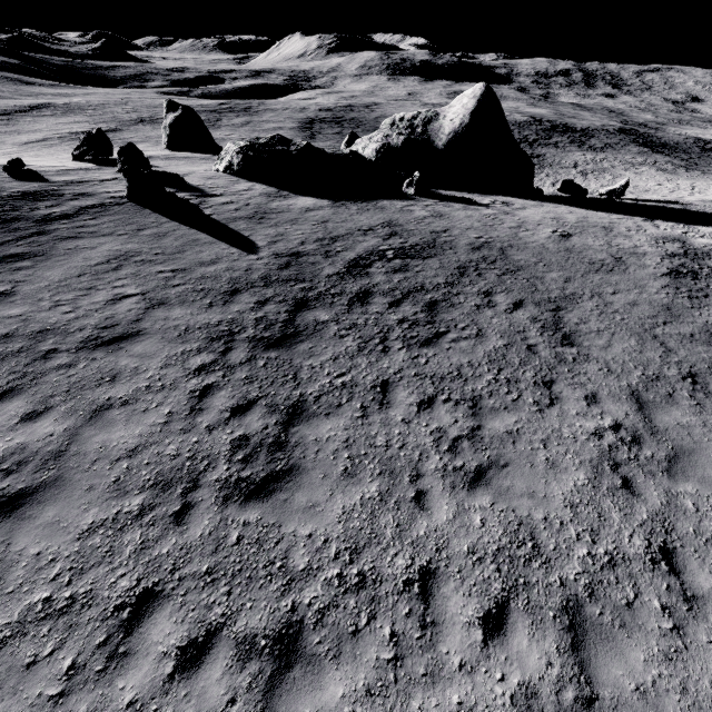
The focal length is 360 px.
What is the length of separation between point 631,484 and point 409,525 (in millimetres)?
4511

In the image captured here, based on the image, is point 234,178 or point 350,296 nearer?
point 350,296

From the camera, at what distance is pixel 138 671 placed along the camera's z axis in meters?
4.50

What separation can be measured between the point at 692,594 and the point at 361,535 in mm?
5166

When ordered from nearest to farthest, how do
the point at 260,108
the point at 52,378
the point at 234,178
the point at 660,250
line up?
the point at 52,378 < the point at 660,250 < the point at 234,178 < the point at 260,108

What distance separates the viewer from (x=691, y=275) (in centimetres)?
1419

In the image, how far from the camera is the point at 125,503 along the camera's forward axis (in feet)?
20.0

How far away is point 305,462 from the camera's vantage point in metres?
6.89

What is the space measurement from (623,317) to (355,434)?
9.90m

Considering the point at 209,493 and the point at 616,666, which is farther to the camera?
the point at 209,493

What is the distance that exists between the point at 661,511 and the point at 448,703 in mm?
5119

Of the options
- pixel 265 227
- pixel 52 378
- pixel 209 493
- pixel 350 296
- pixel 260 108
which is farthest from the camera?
pixel 260 108

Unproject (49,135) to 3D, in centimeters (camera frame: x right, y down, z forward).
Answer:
(-3941, -2840, 4578)

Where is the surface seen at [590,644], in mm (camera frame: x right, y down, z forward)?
(3253, 4010, 4945)

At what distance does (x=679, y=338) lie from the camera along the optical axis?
35.1 feet

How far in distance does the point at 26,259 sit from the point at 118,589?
1158cm

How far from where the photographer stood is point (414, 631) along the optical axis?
4.96m

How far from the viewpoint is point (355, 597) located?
17.2 feet

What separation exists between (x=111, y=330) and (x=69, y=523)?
519 cm

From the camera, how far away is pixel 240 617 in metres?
4.98

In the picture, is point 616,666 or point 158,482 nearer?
point 616,666

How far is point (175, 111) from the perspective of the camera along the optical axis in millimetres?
36562

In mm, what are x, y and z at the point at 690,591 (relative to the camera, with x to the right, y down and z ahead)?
(5183, 3648, 5520)
